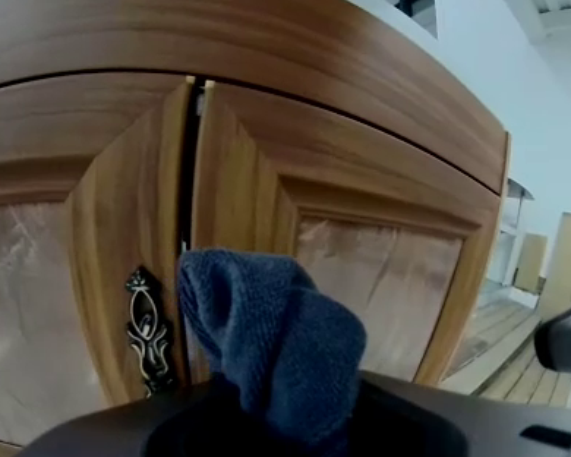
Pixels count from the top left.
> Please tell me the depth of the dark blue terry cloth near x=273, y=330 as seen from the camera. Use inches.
Somewhere near 2.4 in.
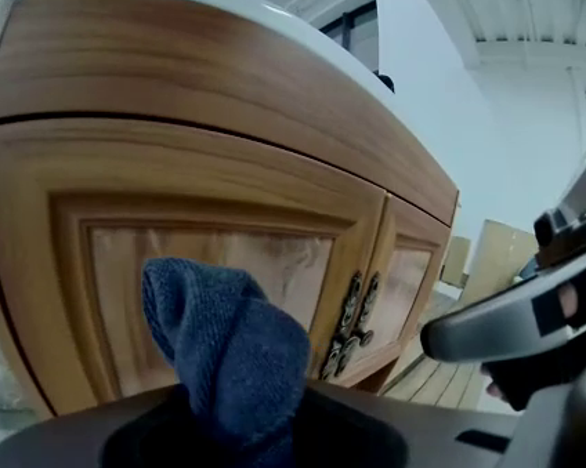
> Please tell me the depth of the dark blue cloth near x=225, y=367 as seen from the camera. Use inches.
Somewhere near 2.0 in.
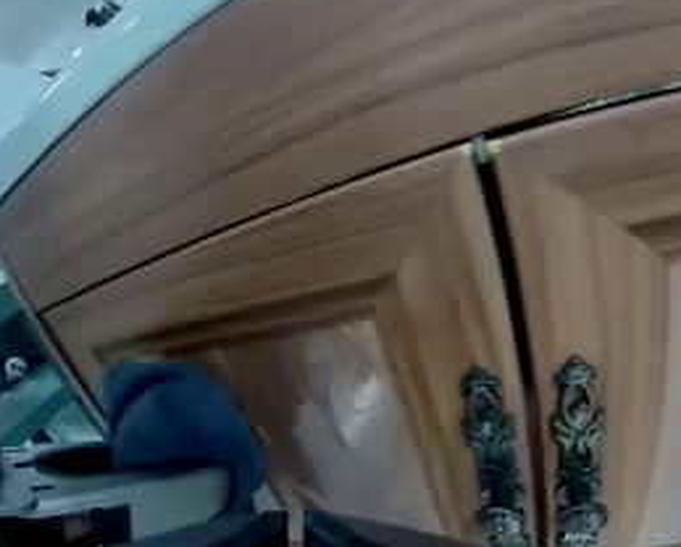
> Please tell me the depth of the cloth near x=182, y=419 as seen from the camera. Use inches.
Somewhere near 6.9 in.
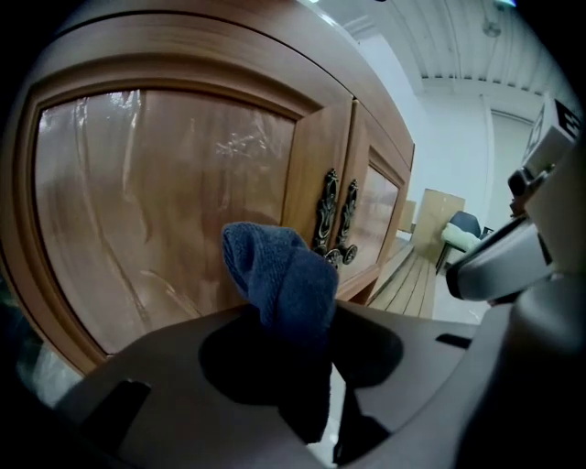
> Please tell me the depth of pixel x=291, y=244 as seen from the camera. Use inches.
Somewhere near 3.0 in.
